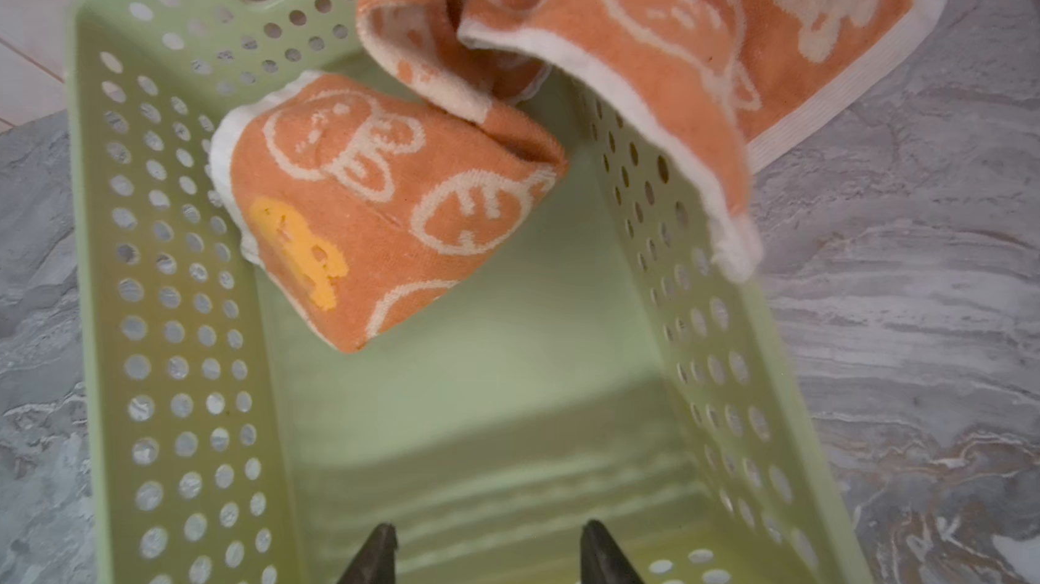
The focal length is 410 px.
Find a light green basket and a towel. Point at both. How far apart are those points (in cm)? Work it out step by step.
Light green basket: at (587, 387), depth ≈ 18.7 cm
Towel: at (814, 5), depth ≈ 17.6 cm
Offset across the image ≈ 18.1 cm
Depth offset = 18.7 - 17.6 = 1.1 cm
Total distance = sqrt(offset across the image^2 + depth offset^2) = sqrt(18.1^2 + 1.1^2) = 18.1 cm
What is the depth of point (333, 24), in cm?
21.0
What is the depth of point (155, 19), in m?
0.187
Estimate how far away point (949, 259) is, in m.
0.168
